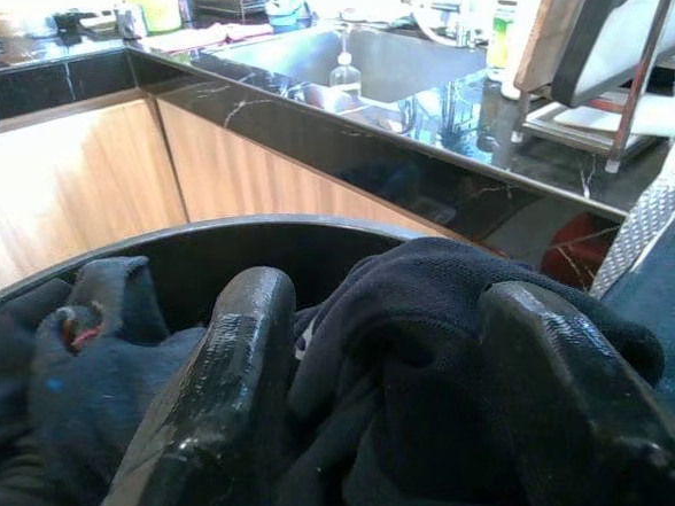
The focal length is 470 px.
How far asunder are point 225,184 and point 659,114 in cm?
76.9

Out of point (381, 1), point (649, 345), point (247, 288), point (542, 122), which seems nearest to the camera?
point (247, 288)

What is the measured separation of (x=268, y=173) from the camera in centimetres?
85.0

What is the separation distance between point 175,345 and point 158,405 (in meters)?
0.141

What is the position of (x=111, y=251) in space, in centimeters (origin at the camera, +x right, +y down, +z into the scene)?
(-11.7, -0.1, 24.4)

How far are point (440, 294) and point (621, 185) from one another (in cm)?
39.1

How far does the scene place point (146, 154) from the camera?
1.095 m

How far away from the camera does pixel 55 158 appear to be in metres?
0.993

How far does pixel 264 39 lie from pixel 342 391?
0.999 metres

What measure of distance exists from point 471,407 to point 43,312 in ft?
0.695

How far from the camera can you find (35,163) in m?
0.977

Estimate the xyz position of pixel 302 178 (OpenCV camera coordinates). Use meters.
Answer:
(-0.057, -0.124, 0.777)

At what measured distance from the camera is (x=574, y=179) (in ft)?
1.454

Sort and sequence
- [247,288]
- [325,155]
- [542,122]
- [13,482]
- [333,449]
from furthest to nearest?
1. [325,155]
2. [542,122]
3. [13,482]
4. [333,449]
5. [247,288]

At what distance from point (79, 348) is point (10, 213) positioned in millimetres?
1001

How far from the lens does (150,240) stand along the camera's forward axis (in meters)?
0.249

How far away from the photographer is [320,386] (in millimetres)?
147

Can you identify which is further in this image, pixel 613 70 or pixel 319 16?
pixel 319 16

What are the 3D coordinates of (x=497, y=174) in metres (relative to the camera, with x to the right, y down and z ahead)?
(0.164, -0.080, 0.474)

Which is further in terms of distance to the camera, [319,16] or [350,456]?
[319,16]

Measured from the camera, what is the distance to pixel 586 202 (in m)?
0.417

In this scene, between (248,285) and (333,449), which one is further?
(333,449)

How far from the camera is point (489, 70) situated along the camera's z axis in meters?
0.709
